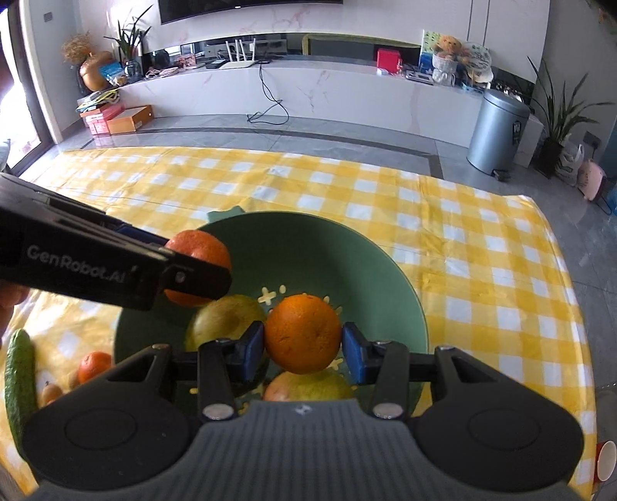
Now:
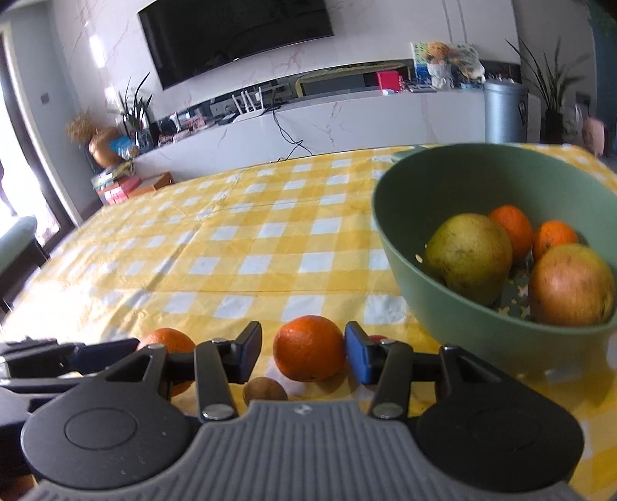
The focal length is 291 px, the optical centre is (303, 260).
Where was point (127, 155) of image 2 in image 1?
[115, 82]
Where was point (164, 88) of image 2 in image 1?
[163, 22]
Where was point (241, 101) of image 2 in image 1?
[235, 48]
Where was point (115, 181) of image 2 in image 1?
[97, 107]
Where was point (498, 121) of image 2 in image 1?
[488, 133]
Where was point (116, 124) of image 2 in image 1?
[111, 48]
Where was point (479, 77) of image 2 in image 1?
[484, 83]
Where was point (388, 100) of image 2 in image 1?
[379, 81]
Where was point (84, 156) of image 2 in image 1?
[74, 76]
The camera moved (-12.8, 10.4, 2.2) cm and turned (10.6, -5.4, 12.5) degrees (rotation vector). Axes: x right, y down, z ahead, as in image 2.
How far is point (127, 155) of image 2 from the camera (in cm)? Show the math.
Same point in image 1: (115, 82)
Lens distortion: too large to triangulate
Depth ≈ 184.9 cm
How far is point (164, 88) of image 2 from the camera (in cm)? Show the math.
Same point in image 1: (163, 22)
Lens distortion: too large to triangulate
Depth ≈ 159.1 cm
